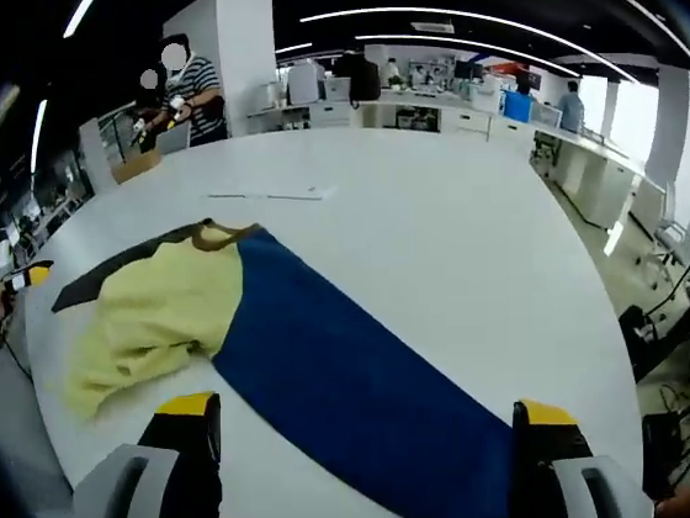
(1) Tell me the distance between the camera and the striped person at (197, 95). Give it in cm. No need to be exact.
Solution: 116 cm
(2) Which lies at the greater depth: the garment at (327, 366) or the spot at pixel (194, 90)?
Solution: the spot at pixel (194, 90)
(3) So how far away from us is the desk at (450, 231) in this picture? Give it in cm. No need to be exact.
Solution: 34 cm
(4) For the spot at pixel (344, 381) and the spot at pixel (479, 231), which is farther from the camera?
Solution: the spot at pixel (479, 231)
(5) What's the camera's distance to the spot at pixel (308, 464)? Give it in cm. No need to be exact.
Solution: 13 cm
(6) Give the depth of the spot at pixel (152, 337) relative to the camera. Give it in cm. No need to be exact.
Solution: 20 cm
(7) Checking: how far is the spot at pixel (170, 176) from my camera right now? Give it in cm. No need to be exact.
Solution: 76 cm
